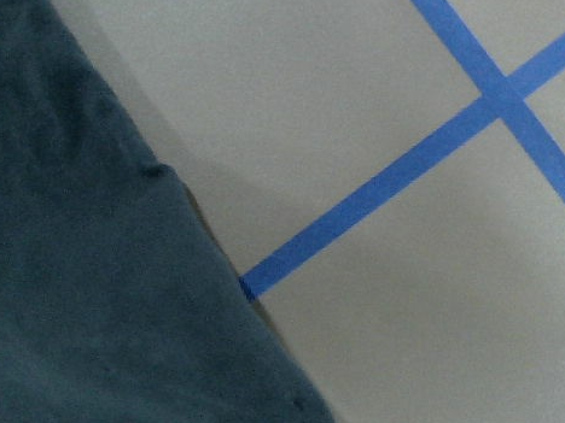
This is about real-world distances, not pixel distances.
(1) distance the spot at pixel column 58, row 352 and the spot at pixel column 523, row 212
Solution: roughly 17.7 centimeters
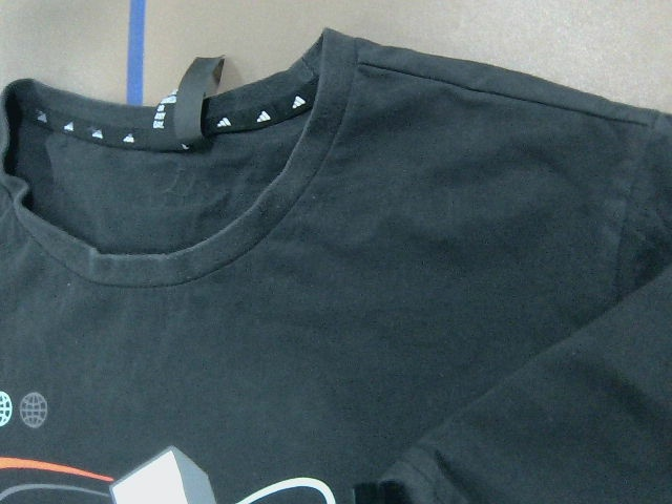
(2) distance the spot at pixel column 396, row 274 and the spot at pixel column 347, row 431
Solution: roughly 7.1 centimeters
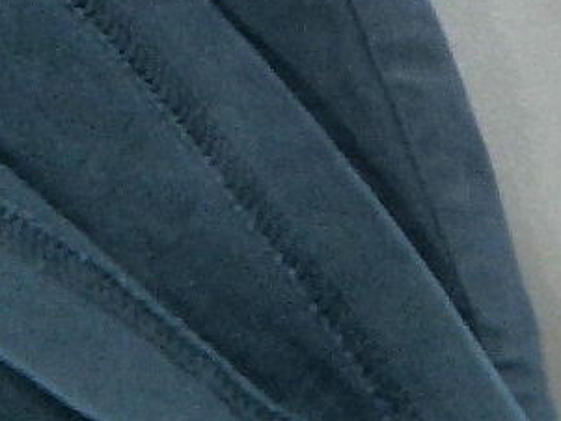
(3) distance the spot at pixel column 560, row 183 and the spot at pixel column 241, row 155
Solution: roughly 6.1 centimeters
